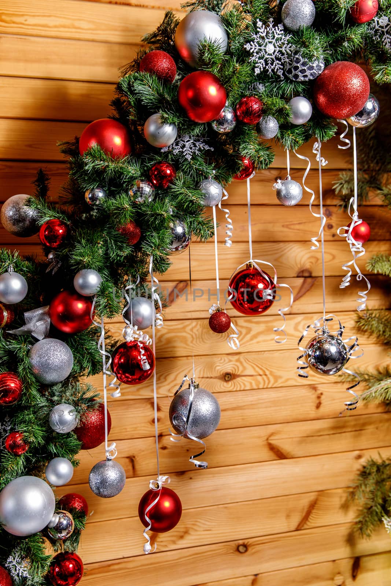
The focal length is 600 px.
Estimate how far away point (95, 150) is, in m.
0.973
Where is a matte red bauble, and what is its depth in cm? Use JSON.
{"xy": [341, 89], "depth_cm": 107.6}
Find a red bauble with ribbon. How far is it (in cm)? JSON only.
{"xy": [202, 96], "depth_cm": 96.6}
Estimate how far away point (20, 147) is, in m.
1.184
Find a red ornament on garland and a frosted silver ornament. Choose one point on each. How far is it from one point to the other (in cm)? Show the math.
Red ornament on garland: pixel (106, 137), depth ≈ 100.7 cm
Frosted silver ornament: pixel (199, 33), depth ≈ 100.1 cm
Gap across the image ≈ 23.3 cm
Depth gap = 100.7 - 100.1 = 0.6 cm
Straight-line distance = √(gap across the image² + depth gap²) = √(23.3² + 0.6²) = 23.3 cm
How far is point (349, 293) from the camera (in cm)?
143.7
